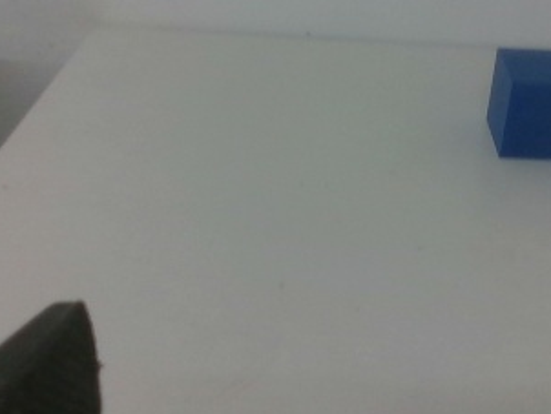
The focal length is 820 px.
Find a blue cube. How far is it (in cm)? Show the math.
Pixel: (546, 86)
Edge pixels: (541, 157), (546, 52)
Span in the image = sqrt((546 - 541)**2 + (157 - 52)**2) = 105 px
Physical span ~ 6.4 cm
Depth = focal length * physical span / span in the image = 820 * 6.4 / 105 = 50.0 cm
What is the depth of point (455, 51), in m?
0.631
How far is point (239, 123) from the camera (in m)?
0.523
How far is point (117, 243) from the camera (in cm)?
41.2
